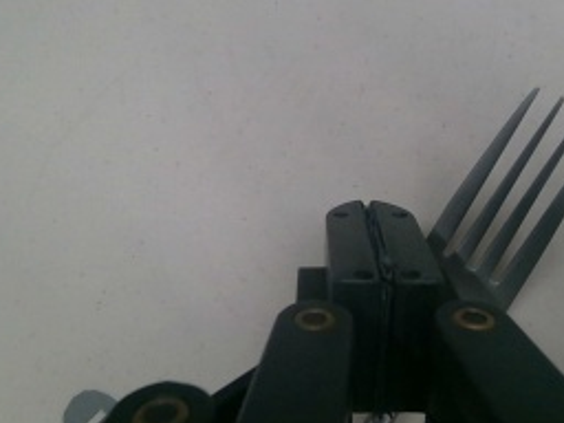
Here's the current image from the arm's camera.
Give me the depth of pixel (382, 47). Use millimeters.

134mm

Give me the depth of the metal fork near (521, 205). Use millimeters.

105mm

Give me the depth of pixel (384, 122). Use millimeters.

128mm

